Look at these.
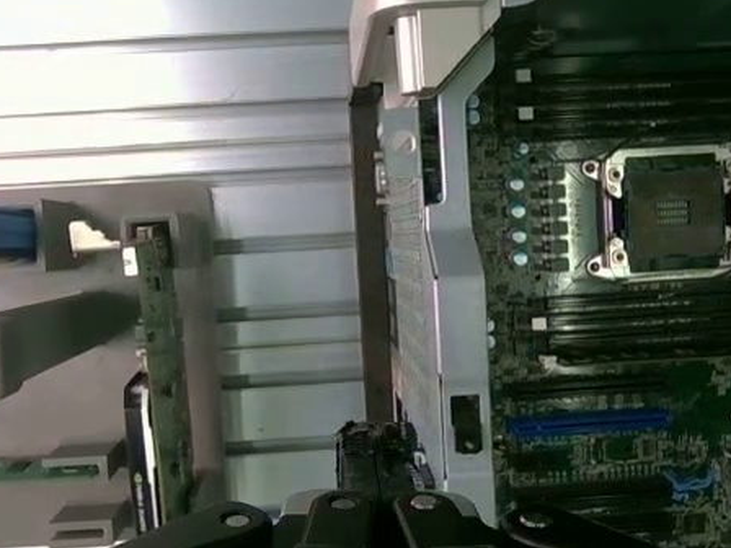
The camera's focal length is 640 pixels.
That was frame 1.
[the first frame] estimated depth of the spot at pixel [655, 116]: 364 millimetres
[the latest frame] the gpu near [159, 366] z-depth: 302 millimetres
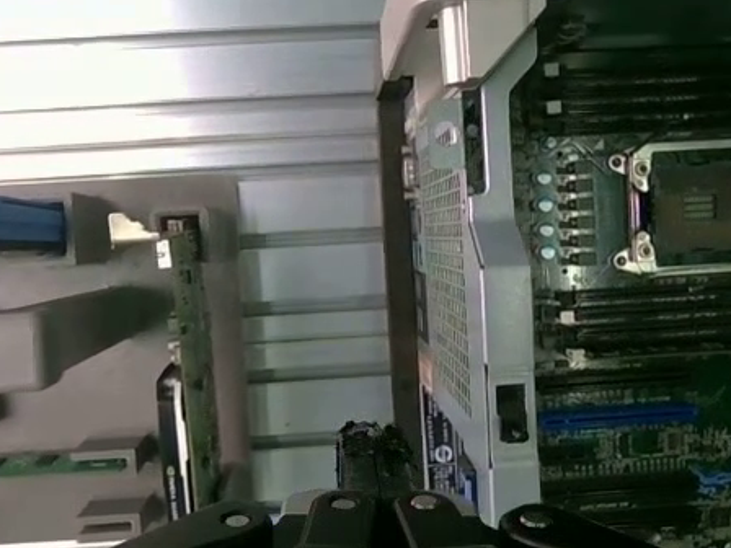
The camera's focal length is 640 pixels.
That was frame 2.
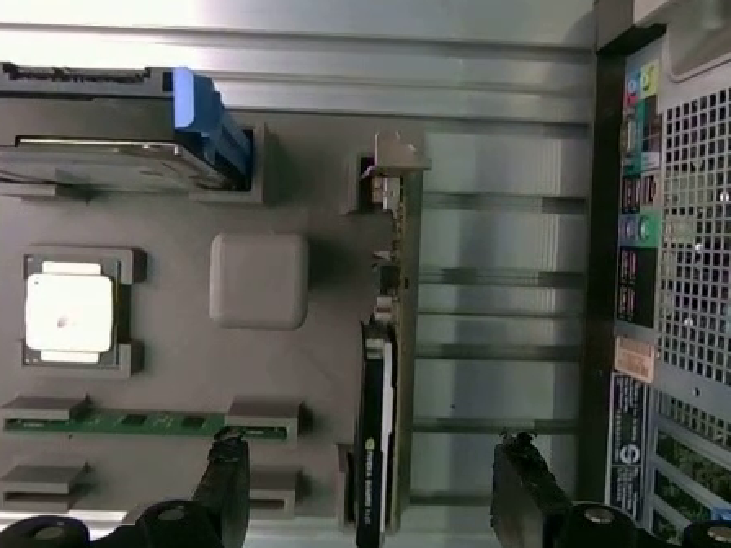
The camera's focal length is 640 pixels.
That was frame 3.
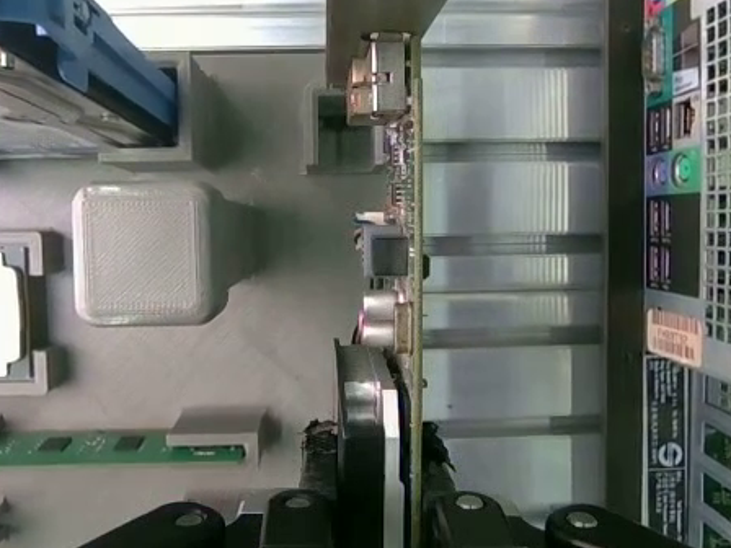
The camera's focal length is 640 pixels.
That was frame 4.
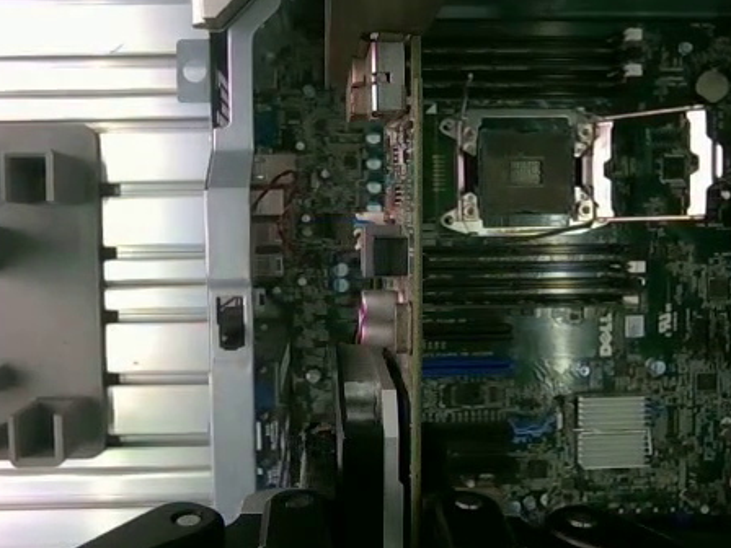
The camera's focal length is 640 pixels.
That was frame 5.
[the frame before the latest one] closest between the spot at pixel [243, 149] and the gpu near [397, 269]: The gpu near [397, 269]
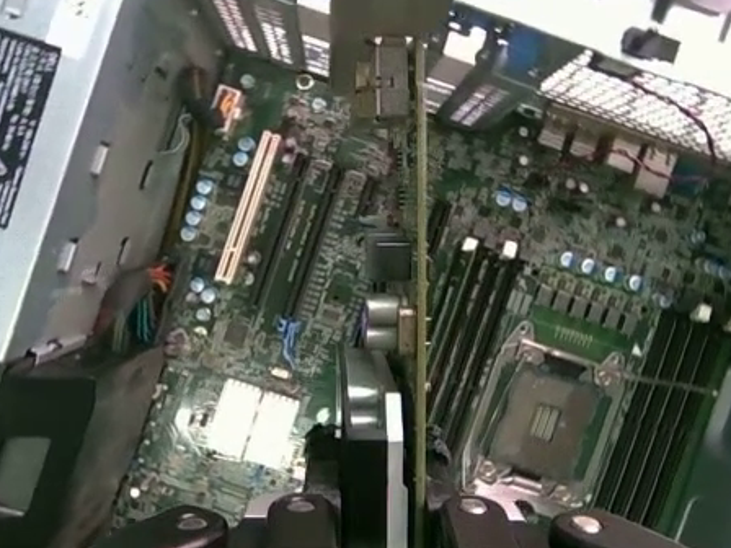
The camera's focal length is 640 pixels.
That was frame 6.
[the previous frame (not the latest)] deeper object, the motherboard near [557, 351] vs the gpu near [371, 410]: The motherboard
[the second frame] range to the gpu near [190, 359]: 302 millimetres
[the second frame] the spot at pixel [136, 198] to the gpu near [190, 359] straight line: 115 millimetres
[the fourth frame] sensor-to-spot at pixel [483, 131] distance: 273 millimetres
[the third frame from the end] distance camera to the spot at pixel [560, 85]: 273 millimetres
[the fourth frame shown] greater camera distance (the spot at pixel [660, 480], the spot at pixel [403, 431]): The spot at pixel [660, 480]
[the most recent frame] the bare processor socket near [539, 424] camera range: 372 millimetres
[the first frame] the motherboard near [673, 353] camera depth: 363 millimetres
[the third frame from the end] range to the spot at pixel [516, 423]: 284 millimetres
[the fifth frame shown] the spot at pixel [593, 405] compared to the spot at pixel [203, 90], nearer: The spot at pixel [203, 90]
